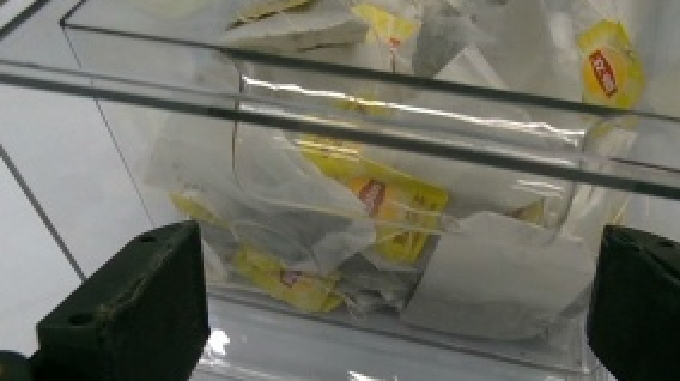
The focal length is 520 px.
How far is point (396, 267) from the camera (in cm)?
14.6
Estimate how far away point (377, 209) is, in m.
0.133
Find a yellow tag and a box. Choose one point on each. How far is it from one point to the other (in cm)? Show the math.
Yellow tag: at (295, 288), depth ≈ 16.6 cm
Box: at (422, 243), depth ≈ 13.7 cm
Gap in the image plane ≈ 3.9 cm
Depth gap = 16.6 − 13.7 = 2.9 cm
Total distance = √(gap in the image plane² + depth gap²) = √(3.9² + 2.9²) = 4.9 cm
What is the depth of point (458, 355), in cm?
17.5
